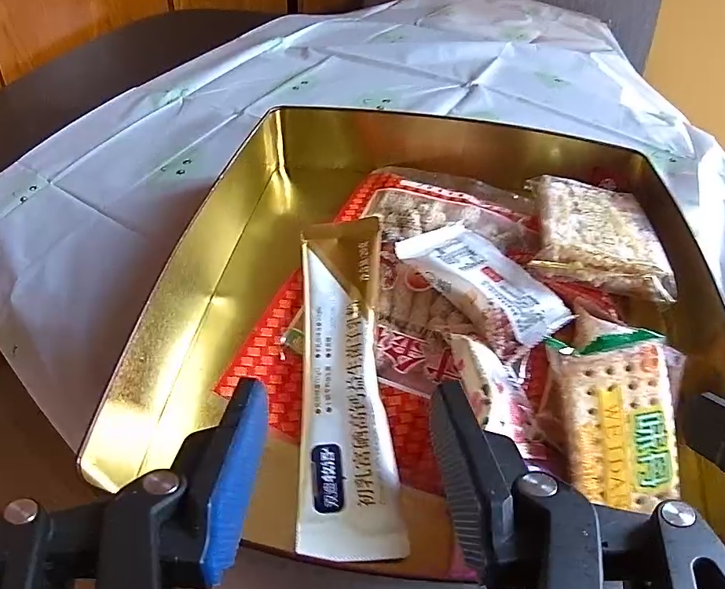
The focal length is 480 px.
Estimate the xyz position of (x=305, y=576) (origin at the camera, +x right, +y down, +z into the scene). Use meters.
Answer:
(-0.023, 0.121, 0.180)

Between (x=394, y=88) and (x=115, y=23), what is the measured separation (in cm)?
60.4

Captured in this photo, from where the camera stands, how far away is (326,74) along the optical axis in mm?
465

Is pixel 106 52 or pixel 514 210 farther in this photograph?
pixel 106 52

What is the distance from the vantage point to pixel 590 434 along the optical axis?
6.62 inches

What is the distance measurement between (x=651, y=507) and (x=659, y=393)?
1.86 inches

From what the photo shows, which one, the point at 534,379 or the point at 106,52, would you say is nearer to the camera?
the point at 534,379

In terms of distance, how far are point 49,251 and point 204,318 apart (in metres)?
0.145

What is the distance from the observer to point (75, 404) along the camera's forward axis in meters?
0.226

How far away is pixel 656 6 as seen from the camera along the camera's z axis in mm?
710

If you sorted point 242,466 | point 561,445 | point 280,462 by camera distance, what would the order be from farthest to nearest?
point 280,462 > point 561,445 > point 242,466

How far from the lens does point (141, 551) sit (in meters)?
0.060

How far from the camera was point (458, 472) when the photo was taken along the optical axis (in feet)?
0.296

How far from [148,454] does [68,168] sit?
29.0 centimetres

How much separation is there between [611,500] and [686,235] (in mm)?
168

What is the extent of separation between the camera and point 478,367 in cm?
20.2

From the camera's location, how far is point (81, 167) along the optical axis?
35.9cm

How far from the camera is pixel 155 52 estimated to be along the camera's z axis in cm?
55.1

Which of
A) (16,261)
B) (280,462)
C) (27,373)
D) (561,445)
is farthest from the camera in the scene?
(16,261)

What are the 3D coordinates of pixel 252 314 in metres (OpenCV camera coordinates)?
(-0.060, 0.011, 0.259)

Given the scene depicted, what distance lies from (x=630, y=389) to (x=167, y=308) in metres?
0.207

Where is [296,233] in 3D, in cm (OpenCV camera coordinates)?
(-4.2, -3.9, 30.4)
